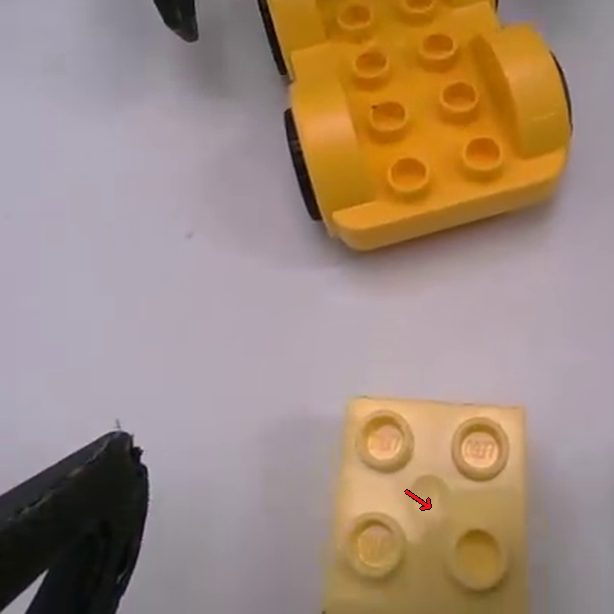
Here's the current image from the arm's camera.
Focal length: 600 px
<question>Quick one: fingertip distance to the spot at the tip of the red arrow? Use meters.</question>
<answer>0.008</answer>
